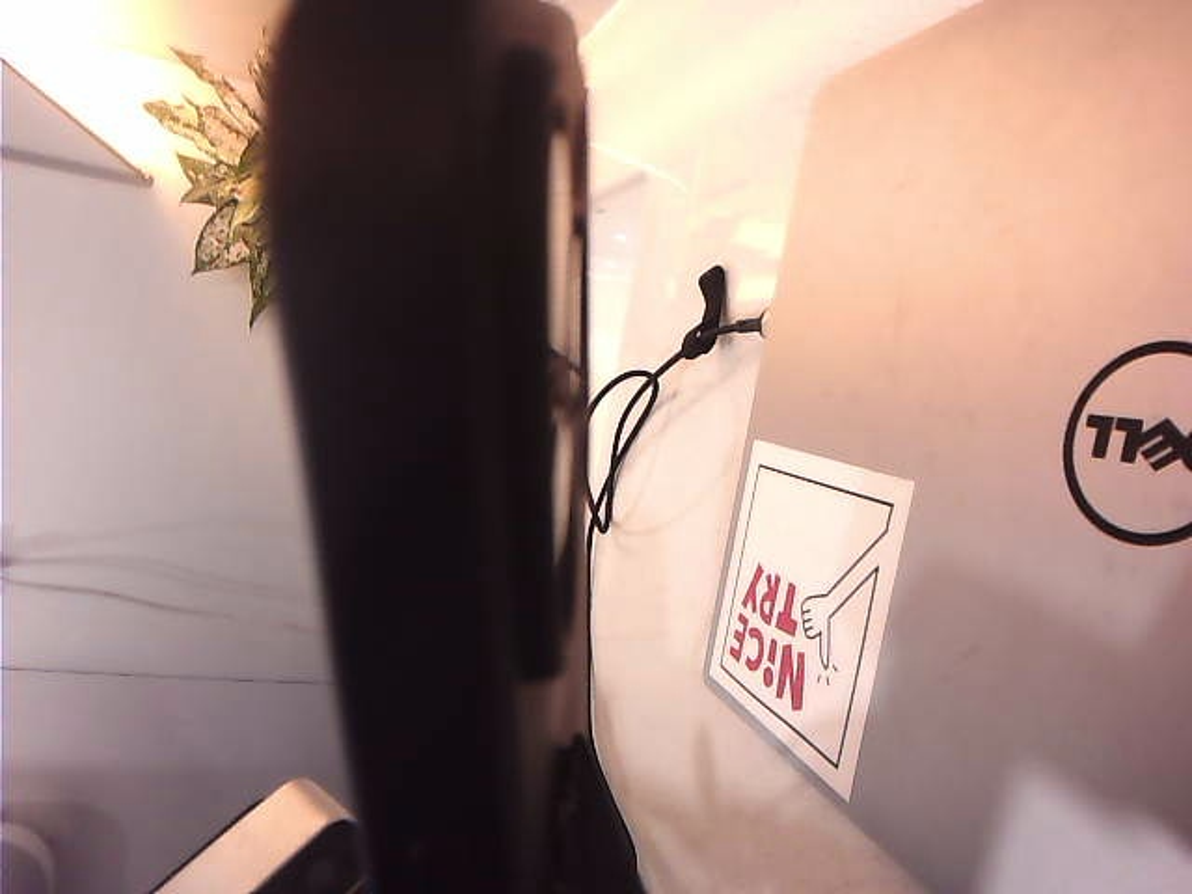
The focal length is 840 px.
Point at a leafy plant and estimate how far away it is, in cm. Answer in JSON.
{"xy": [231, 205], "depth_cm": 100.6}
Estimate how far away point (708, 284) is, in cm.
40.5
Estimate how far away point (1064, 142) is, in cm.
19.4
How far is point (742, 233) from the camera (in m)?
0.393
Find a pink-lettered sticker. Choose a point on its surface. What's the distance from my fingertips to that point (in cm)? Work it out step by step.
Where the fingertips would meet: at (527, 773), depth ≈ 9.6 cm
Pink-lettered sticker: at (803, 608), depth ≈ 26.7 cm
Forward = object depth - fingertip depth = 26.7 - 9.6 = 17.1 cm
Right of the fingertips ≈ 7.1 cm
Down from the fingertips ≈ 1.4 cm
Straight-line distance = √(forward² + right² + down²) = √(17.1² + 7.1² + 1.4²) = 18.6 cm
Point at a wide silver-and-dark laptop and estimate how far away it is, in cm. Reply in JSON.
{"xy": [989, 278], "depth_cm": 21.1}
